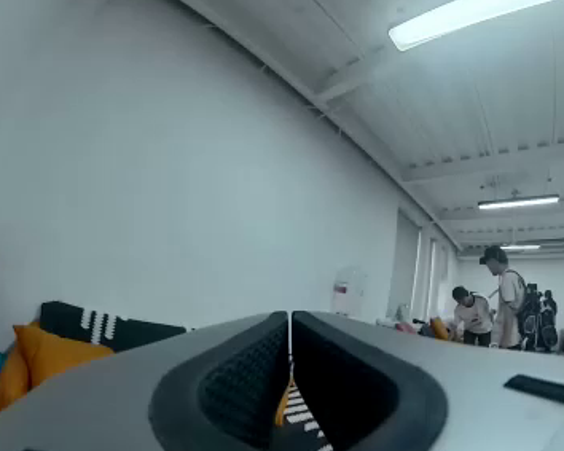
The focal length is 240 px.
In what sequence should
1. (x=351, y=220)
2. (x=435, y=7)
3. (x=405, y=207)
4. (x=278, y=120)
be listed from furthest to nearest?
(x=405, y=207), (x=351, y=220), (x=278, y=120), (x=435, y=7)

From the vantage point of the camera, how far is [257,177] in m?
1.567

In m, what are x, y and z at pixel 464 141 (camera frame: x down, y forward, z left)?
(-0.807, 1.959, -1.833)

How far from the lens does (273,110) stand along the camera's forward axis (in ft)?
5.436

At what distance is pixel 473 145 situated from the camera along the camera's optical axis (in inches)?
77.90

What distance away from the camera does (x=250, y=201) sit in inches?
60.27

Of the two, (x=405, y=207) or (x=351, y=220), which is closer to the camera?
(x=351, y=220)

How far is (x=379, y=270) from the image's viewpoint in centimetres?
259.6

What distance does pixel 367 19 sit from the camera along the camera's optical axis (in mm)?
1140

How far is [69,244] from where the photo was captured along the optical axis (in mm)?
887

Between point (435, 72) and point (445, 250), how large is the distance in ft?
12.832

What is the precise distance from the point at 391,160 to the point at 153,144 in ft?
7.811

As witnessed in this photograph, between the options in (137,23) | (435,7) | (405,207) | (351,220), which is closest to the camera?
(435,7)

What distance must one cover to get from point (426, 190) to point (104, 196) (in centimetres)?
363.9

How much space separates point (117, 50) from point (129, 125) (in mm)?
449

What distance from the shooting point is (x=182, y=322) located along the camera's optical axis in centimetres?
122.8

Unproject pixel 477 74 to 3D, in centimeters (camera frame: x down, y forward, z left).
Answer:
(-106.0, 123.4, -142.0)

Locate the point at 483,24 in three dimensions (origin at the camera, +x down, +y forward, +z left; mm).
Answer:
(-1175, 882, -1223)

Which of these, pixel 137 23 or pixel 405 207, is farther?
pixel 405 207

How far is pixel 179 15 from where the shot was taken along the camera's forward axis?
1143mm

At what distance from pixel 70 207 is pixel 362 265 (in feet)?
7.675

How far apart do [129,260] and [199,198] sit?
0.492 m

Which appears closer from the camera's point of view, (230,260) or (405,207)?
(230,260)
